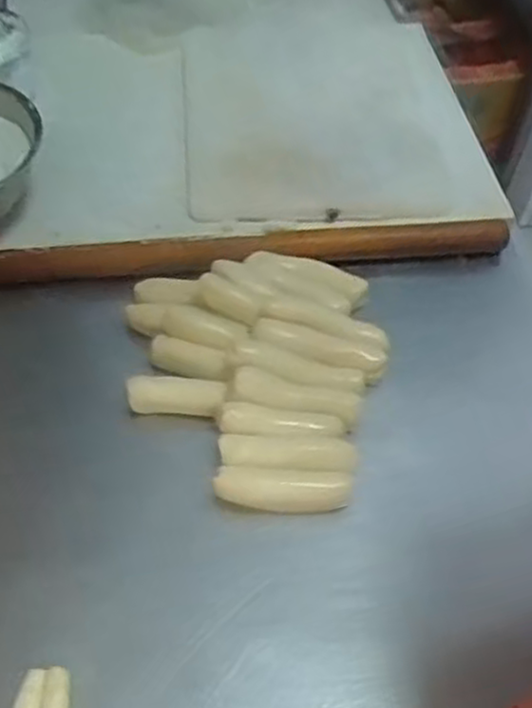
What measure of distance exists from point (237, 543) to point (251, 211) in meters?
0.36

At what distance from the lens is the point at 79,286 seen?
71.1cm

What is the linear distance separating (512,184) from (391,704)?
1.84 meters

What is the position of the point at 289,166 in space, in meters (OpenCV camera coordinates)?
(0.024, -0.194, 0.836)

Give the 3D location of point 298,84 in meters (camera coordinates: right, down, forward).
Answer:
(0.038, -0.309, 0.938)

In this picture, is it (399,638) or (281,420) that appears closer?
(399,638)

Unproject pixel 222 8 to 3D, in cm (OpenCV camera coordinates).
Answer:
(-5.6, -43.3, 103.2)

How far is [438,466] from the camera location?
1.959ft

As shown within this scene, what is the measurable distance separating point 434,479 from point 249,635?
7.63 inches

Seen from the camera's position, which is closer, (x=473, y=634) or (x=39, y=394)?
(x=473, y=634)

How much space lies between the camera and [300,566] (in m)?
0.54

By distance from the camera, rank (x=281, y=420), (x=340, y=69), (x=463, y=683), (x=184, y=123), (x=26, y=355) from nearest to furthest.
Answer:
(x=463, y=683) → (x=281, y=420) → (x=26, y=355) → (x=184, y=123) → (x=340, y=69)

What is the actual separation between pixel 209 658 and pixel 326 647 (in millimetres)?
81

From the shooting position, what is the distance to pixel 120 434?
61.8cm

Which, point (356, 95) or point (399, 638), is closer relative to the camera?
point (399, 638)

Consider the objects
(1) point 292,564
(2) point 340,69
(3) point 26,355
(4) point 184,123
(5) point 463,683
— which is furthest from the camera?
(2) point 340,69

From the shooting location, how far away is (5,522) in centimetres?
56.0

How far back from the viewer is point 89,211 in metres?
0.76

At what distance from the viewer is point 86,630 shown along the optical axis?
495 millimetres

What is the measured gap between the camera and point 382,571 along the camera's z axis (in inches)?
21.13

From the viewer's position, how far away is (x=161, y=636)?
1.635ft

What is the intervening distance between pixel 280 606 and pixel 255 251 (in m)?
0.34

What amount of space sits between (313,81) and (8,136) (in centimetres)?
36.6
